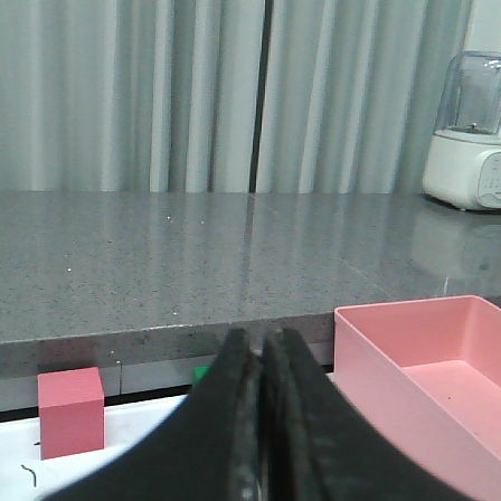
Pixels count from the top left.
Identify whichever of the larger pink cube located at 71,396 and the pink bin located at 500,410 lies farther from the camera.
The pink bin
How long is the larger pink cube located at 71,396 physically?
Around 80 mm
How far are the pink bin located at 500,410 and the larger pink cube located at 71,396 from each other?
Around 510 mm
